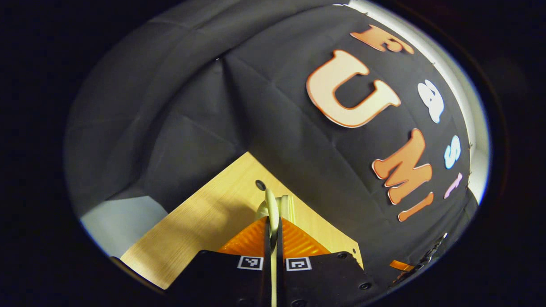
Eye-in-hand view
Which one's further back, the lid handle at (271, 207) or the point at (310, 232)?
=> Given the lid handle at (271, 207) and the point at (310, 232), the farther one from the lens is the point at (310, 232).
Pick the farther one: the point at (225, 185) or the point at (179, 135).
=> From the camera's viewpoint, the farther of the point at (225, 185) and the point at (179, 135) is the point at (179, 135).
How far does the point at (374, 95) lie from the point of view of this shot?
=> The distance between the lens and the point at (374, 95) is 16 in.
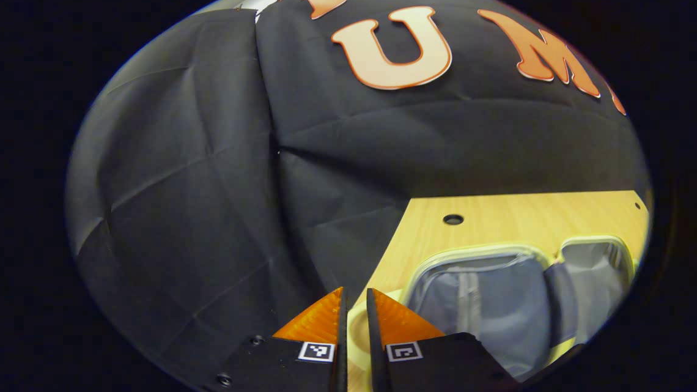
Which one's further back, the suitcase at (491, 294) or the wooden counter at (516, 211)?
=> Given the suitcase at (491, 294) and the wooden counter at (516, 211), the farther one from the lens is the wooden counter.
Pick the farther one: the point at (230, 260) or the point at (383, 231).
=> From the camera's viewpoint, the farther of the point at (230, 260) and the point at (383, 231) is the point at (383, 231).
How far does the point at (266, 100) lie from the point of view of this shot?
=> The distance between the lens and the point at (266, 100) is 22 in.
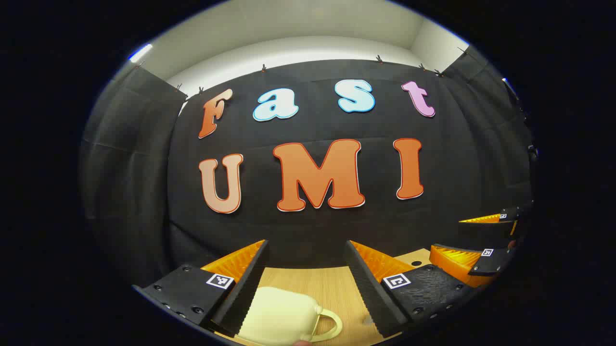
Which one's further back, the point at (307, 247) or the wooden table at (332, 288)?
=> Given the point at (307, 247) and the wooden table at (332, 288), the farther one from the lens is the point at (307, 247).
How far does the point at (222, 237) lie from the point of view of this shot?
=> The distance between the lens and the point at (222, 237) is 26 in.
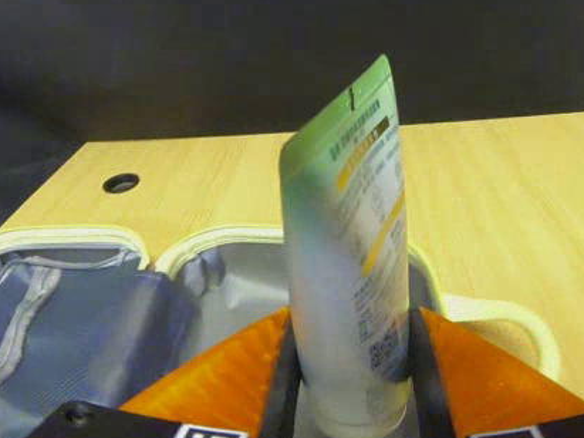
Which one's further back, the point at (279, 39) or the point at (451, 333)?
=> Given the point at (279, 39) and the point at (451, 333), the farther one from the lens is the point at (279, 39).
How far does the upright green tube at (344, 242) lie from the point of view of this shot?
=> The distance between the lens and the upright green tube at (344, 242) is 4 in.
